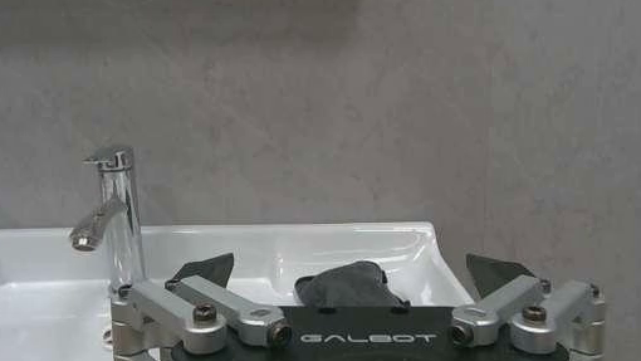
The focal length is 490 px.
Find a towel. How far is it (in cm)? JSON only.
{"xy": [346, 286], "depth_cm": 52.1}
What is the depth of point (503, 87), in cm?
63.2
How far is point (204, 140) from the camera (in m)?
0.630
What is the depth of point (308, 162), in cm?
63.9
